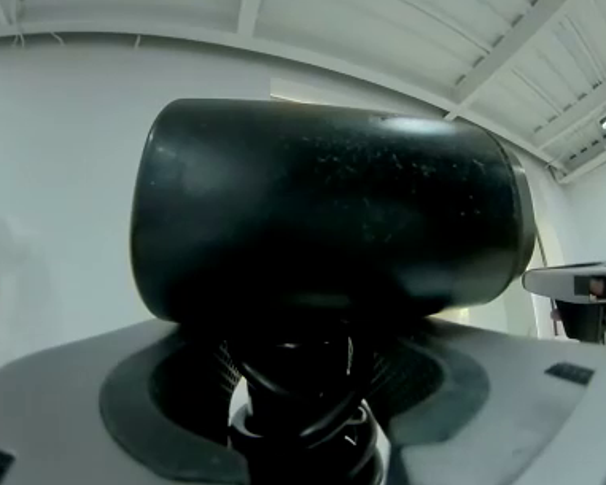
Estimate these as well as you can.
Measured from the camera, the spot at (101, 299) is 0.8 m away.
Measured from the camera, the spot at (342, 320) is 0.1 m away.
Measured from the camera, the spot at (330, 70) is 1.6 m away.
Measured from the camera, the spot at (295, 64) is 1.5 m away.
